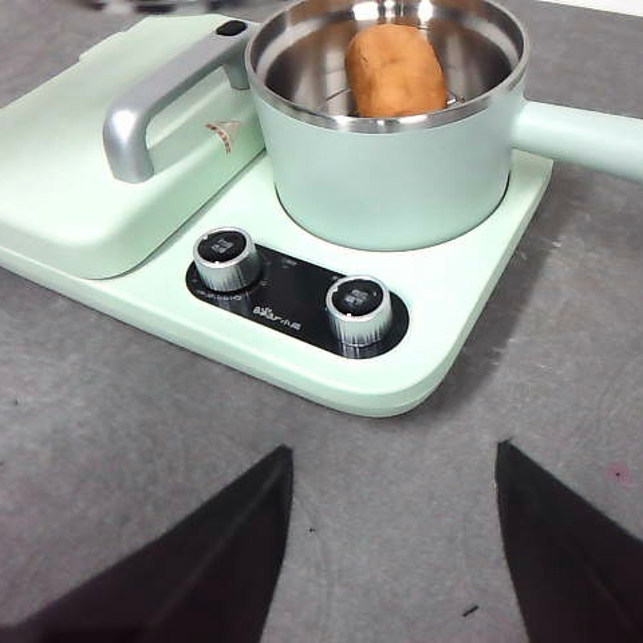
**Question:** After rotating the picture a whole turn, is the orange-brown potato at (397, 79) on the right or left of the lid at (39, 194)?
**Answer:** right

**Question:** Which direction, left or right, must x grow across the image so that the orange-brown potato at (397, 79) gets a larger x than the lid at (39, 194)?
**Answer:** right

